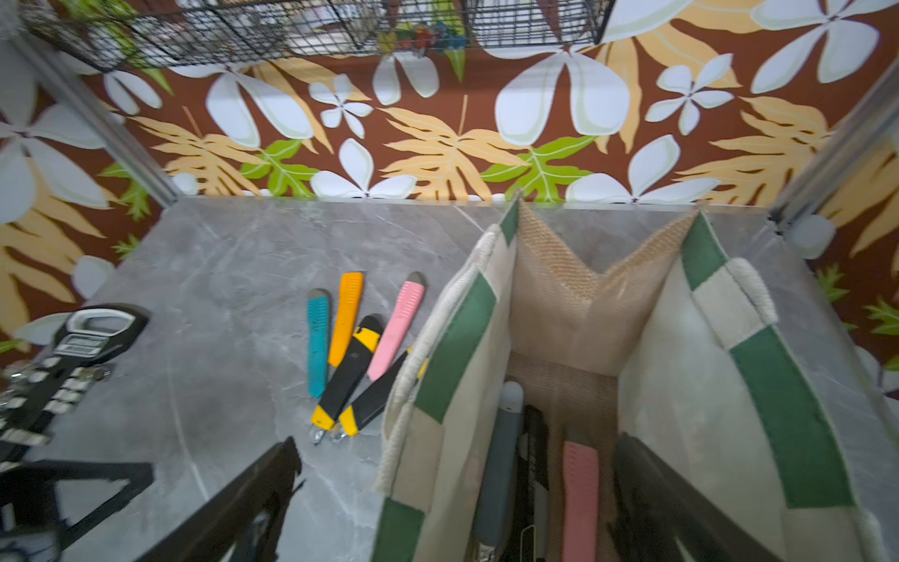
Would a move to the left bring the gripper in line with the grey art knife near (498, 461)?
No.
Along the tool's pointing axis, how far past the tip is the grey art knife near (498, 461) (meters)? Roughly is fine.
Approx. 0.16 meters.
